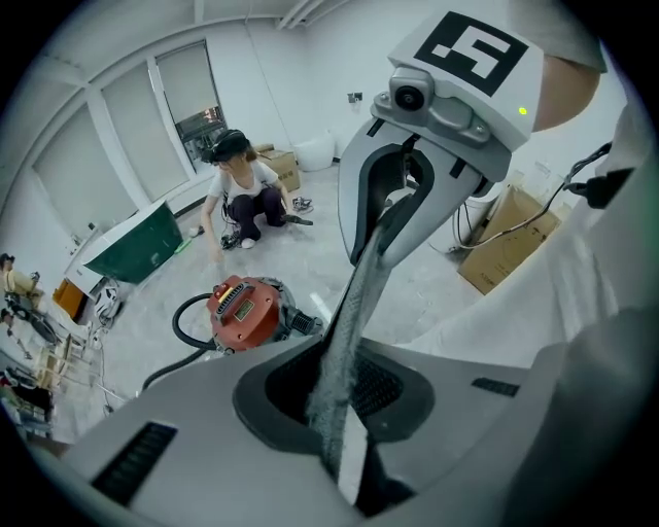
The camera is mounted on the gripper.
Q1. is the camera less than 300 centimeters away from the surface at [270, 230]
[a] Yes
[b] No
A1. [a]

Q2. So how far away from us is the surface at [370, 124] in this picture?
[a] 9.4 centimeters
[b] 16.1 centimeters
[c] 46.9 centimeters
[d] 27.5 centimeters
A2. [a]

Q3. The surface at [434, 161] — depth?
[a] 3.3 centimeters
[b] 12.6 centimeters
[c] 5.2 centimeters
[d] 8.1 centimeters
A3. [d]

